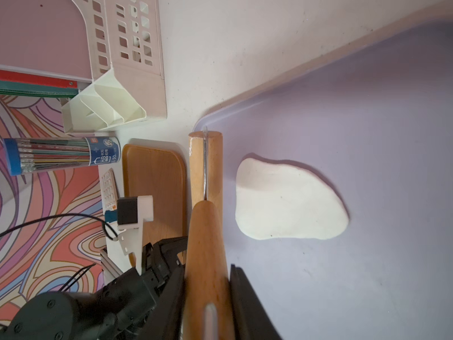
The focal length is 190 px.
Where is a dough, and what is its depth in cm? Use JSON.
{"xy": [288, 200], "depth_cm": 21.7}
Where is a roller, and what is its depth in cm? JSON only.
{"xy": [206, 164], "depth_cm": 15.4}
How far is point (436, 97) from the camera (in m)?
0.138
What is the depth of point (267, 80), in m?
0.219
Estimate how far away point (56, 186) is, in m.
0.579
